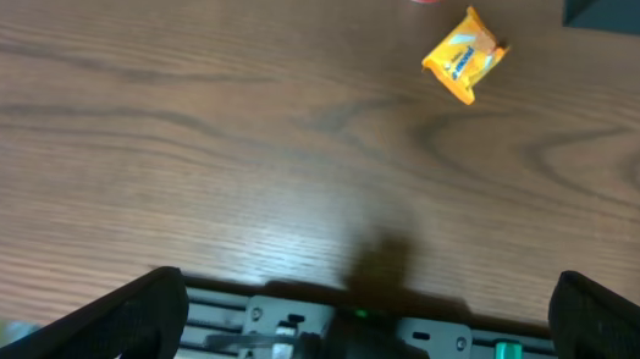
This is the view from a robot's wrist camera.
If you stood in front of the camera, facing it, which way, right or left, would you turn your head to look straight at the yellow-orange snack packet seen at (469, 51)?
left
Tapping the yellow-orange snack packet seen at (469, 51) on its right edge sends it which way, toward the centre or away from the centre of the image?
toward the centre
